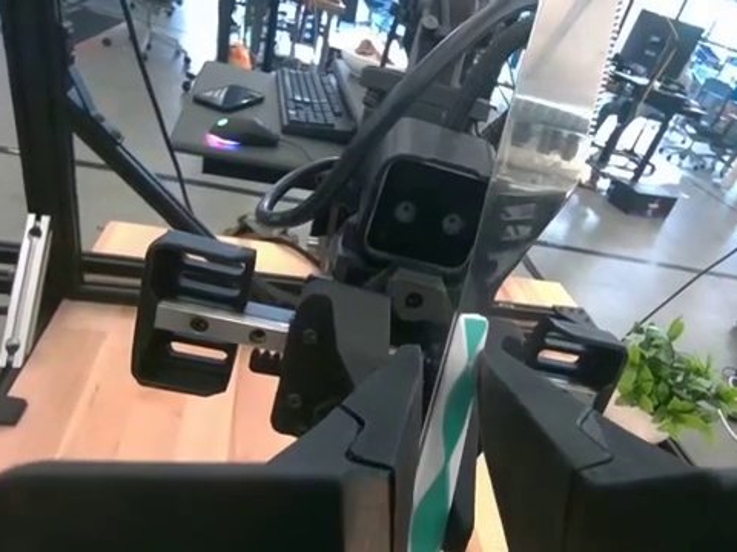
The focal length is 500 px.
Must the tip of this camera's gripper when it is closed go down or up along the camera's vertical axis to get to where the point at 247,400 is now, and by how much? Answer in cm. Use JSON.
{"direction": "down", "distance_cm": 11.3}

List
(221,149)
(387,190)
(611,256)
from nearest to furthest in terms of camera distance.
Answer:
1. (387,190)
2. (221,149)
3. (611,256)

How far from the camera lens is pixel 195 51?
4.17 metres

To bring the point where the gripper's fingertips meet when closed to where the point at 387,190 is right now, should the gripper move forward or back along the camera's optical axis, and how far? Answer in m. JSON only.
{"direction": "forward", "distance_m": 0.081}

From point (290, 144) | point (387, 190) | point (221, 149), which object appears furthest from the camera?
point (290, 144)

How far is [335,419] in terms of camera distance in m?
0.07

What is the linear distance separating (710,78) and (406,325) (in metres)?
5.84

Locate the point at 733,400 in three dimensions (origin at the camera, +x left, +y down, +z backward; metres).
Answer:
(-0.416, 0.143, -0.530)

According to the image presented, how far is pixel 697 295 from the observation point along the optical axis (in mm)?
3123

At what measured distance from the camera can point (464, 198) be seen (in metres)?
0.19

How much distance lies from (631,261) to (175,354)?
3699mm

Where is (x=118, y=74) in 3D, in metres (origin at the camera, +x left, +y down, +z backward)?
(1.830, -1.491, -3.835)

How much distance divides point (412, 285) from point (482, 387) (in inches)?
3.96

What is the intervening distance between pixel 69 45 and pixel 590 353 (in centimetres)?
50.9

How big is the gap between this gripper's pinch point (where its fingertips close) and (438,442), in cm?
2.0

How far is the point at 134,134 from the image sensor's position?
9.941 feet

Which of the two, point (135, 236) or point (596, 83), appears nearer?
point (596, 83)

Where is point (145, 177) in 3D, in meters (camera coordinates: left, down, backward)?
(0.229, -0.102, -0.536)

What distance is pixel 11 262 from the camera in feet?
1.98

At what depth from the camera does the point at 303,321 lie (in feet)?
0.56

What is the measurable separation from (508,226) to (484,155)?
108 millimetres

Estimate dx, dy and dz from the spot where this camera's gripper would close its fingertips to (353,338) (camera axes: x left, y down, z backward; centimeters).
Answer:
(2.4, 0.1, -5.4)

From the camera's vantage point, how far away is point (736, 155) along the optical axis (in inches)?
187.32

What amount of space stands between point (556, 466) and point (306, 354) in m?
0.12

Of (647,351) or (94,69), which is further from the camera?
(94,69)

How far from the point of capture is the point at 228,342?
7.39 inches

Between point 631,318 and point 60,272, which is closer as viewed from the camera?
point 60,272
